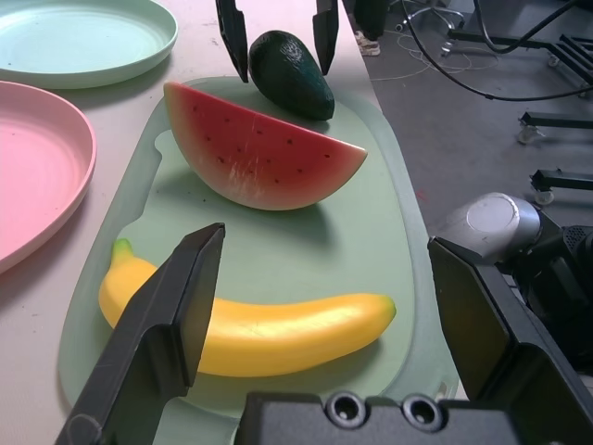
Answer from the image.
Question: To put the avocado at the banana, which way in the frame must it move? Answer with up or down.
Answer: Down.

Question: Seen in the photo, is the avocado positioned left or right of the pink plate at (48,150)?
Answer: Right.

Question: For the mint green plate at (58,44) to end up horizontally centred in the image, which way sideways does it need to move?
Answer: Right.

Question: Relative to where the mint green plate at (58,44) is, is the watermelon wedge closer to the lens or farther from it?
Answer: Closer.

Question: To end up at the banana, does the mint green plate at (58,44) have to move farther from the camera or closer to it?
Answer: Closer.

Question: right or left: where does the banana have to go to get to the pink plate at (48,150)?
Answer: Left.

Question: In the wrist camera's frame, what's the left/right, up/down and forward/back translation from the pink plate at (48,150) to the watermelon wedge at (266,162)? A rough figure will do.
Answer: Right 17 centimeters, down 2 centimeters and back 3 centimeters.

